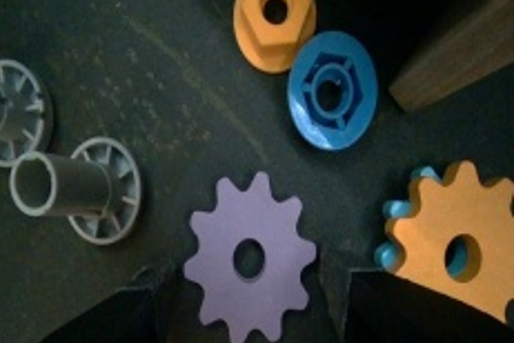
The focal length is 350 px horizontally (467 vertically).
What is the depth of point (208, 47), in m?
0.141
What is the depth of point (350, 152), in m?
0.141
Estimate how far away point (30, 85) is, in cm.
13.8
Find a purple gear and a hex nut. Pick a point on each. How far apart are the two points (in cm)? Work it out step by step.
Purple gear: at (245, 306), depth ≈ 14.0 cm
Hex nut: at (270, 45), depth ≈ 12.9 cm
Gap in the image plane ≈ 7.5 cm
Depth gap = 14.0 - 12.9 = 1.1 cm
Distance = √(gap in the image plane² + depth gap²) = √(7.5² + 1.1²) = 7.6 cm
